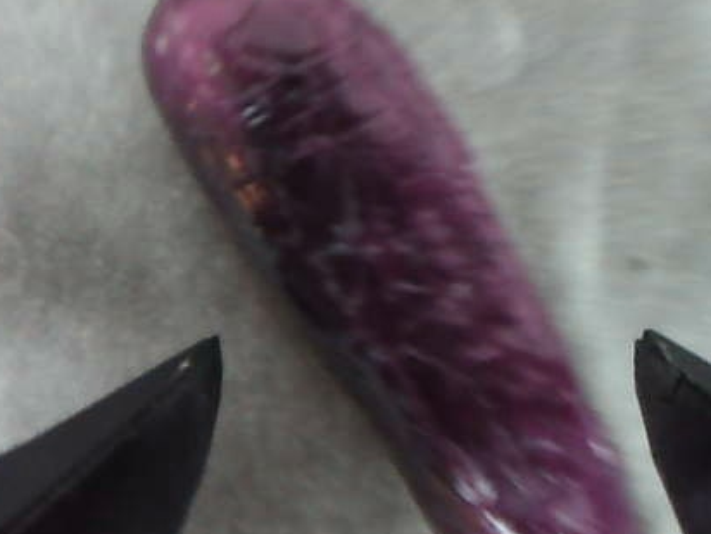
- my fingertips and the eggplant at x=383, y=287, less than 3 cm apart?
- yes
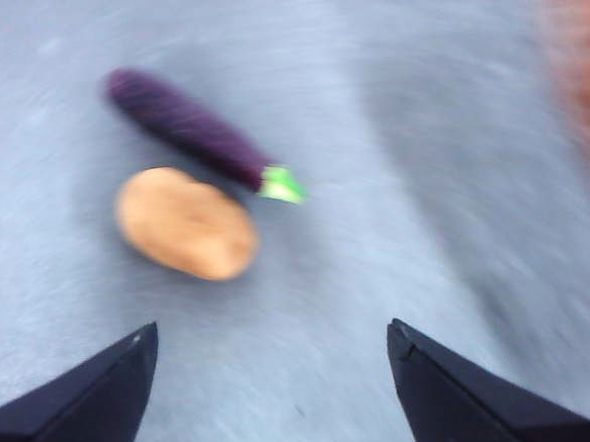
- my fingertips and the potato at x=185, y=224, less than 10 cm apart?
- no
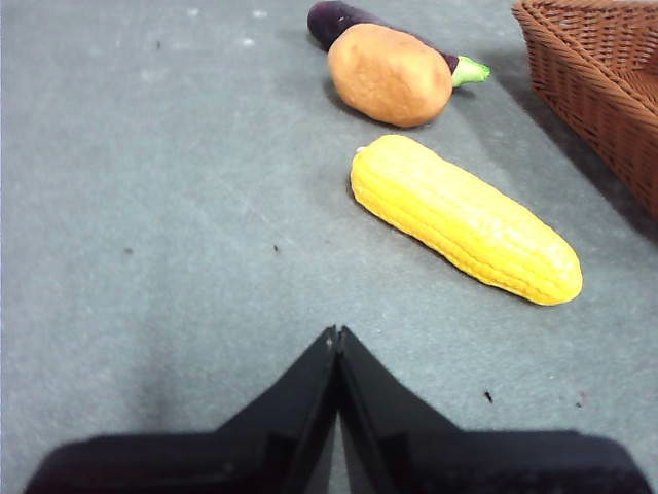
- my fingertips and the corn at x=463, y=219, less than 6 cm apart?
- no
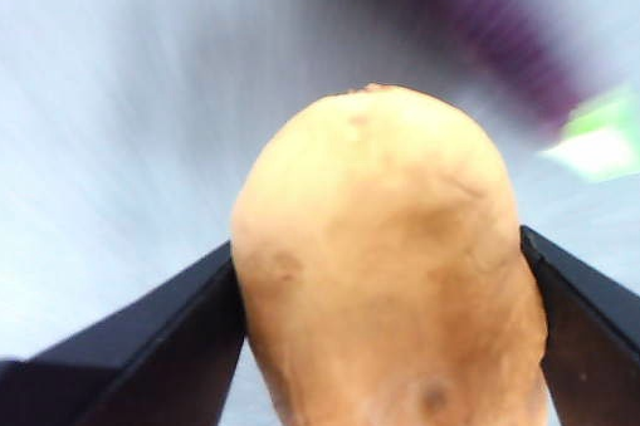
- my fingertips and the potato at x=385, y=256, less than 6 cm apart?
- yes
